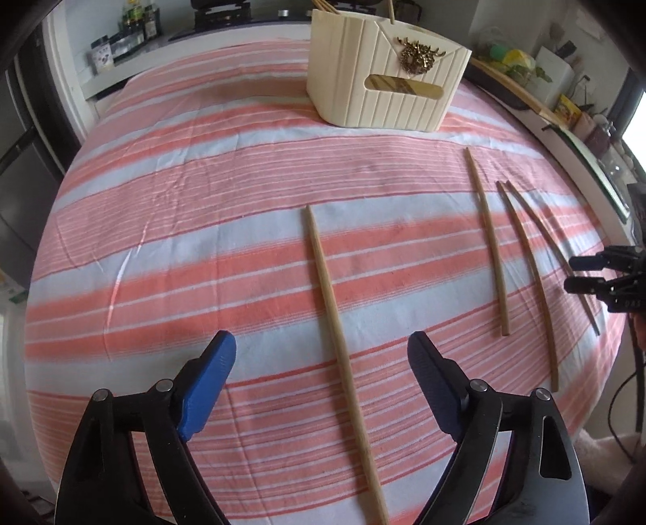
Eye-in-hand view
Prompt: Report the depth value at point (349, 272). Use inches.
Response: 6.2in

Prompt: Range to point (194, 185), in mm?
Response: 179mm

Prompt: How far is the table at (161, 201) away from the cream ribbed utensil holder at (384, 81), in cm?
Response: 23.3cm

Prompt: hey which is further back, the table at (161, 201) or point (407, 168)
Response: point (407, 168)

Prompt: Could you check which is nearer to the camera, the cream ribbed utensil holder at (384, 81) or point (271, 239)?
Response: point (271, 239)

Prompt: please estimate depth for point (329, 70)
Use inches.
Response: 7.3in

